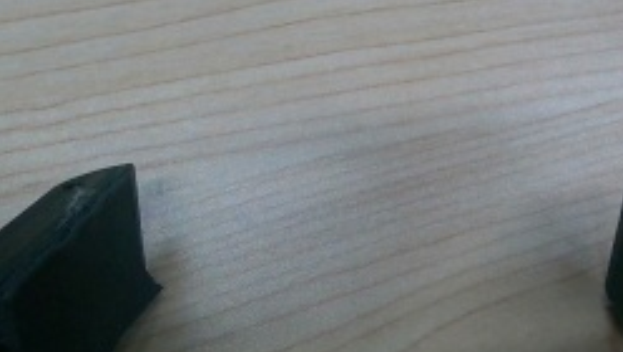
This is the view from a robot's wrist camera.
Less than 0.2 meters between the lens and the surface at 187,285?
Answer:
yep
Less than 0.053 meters between the lens and the surface at 508,204?
Answer:
nope
Less than 0.1 meters between the lens and the surface at 18,323?
Answer:
yep
Less than 0.14 meters between the lens and the surface at 370,295?
Answer:
yep
Less than 0.045 meters between the lens and the surface at 591,199?
Answer:
nope
Less than 0.27 meters between the lens and the surface at 448,144?
Answer:
yep
i need the depth for the surface at 433,340
Use meters.
Answer:
0.096 meters
